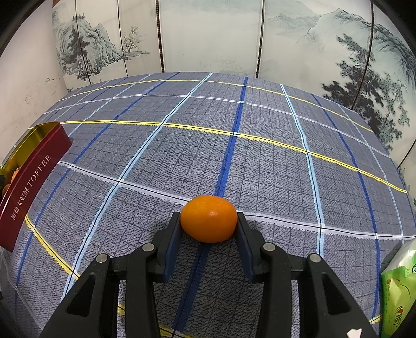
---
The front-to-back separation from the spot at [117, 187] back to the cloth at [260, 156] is 27 mm.
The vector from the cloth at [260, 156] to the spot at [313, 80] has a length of 654 mm.
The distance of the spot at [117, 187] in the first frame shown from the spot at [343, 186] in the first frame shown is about 266 mm.
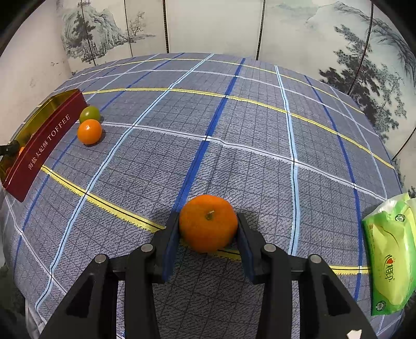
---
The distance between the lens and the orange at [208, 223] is 96 mm.
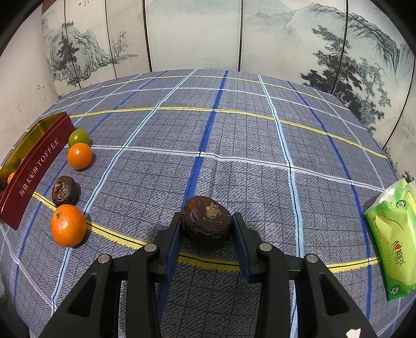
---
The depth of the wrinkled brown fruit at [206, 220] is 100 mm.
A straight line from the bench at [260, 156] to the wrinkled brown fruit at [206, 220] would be 110 mm long.
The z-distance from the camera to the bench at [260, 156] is 176 mm.
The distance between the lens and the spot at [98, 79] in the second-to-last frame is 348 mm.
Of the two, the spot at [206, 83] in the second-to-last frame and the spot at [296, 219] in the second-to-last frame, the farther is the spot at [206, 83] in the second-to-last frame.
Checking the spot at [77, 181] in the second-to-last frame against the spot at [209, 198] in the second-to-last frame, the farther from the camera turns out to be the spot at [77, 181] in the second-to-last frame.
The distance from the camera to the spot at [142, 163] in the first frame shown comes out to 168 mm.
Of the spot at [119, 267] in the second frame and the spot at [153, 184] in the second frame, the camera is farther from the spot at [153, 184] in the second frame.
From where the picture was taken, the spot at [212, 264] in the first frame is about 104 mm away.
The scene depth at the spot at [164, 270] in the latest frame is 64 mm.
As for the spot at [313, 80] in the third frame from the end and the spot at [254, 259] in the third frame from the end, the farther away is the spot at [313, 80] in the third frame from the end.
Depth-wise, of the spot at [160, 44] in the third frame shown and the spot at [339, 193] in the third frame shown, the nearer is the spot at [339, 193] in the third frame shown.
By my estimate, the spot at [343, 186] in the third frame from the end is 147 mm from the camera.
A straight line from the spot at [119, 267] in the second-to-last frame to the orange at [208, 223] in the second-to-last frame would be 59 mm long.
